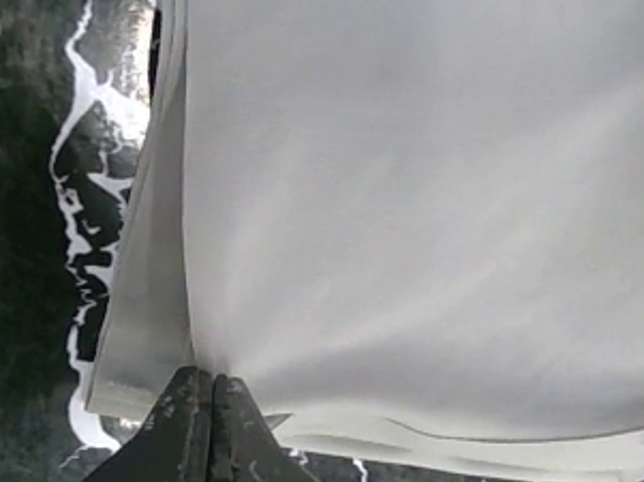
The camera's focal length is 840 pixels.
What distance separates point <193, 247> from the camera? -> Approx. 15.2 centimeters
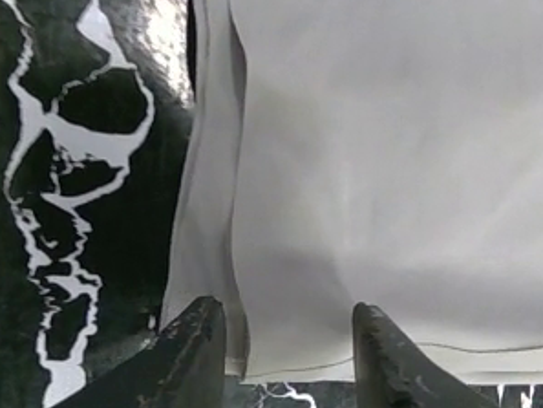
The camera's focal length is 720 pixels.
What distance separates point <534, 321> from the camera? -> Approx. 18.8 centimeters
